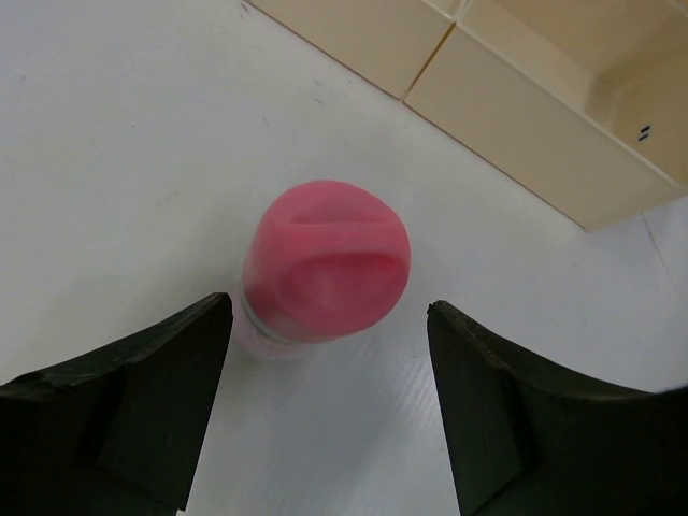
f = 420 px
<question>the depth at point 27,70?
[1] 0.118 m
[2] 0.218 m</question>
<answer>[2] 0.218 m</answer>
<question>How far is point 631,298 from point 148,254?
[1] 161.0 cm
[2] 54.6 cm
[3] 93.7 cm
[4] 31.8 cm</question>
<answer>[4] 31.8 cm</answer>
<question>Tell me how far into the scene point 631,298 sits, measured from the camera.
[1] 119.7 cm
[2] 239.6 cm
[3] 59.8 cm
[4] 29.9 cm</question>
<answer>[4] 29.9 cm</answer>
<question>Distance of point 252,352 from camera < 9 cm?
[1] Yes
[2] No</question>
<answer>[2] No</answer>
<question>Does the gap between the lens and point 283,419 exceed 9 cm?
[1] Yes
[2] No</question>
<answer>[1] Yes</answer>
